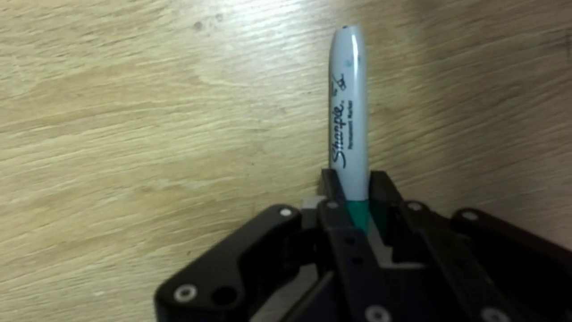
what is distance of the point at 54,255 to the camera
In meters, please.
~0.19 meters.
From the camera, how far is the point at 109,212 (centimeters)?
~19 centimeters.
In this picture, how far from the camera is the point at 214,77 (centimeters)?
~18 centimeters.
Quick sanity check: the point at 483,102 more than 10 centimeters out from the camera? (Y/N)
Y.
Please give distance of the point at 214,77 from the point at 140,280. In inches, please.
~5 inches.
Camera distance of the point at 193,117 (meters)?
~0.18 meters.
